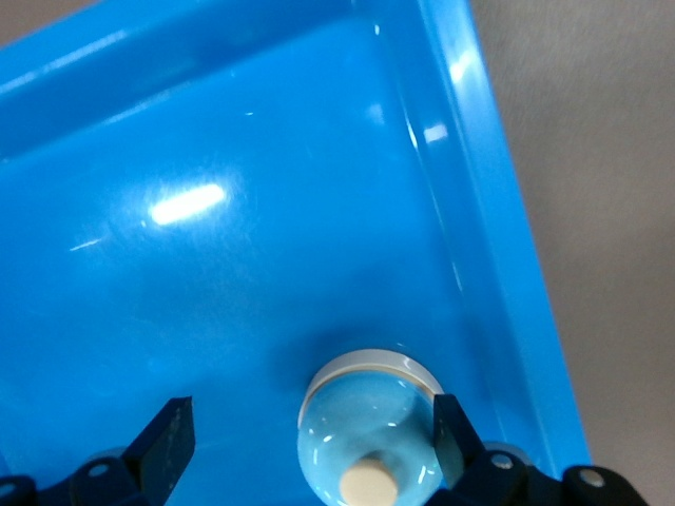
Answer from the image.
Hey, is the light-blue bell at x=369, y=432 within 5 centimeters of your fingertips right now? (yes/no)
yes
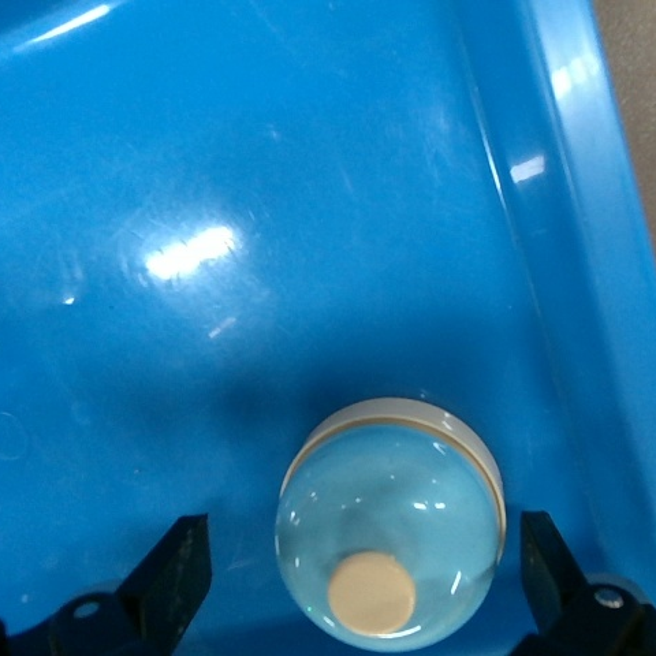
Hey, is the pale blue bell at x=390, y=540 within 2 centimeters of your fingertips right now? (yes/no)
no
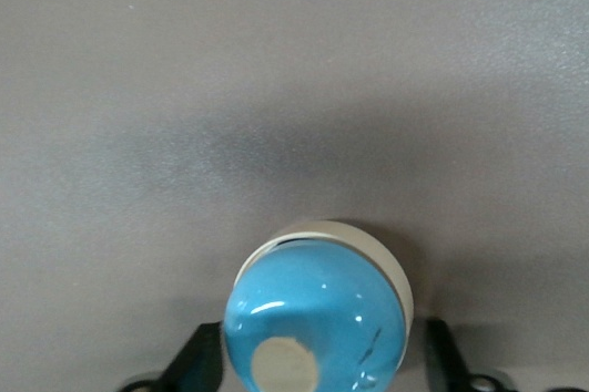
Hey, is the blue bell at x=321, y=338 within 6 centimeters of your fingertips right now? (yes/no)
yes
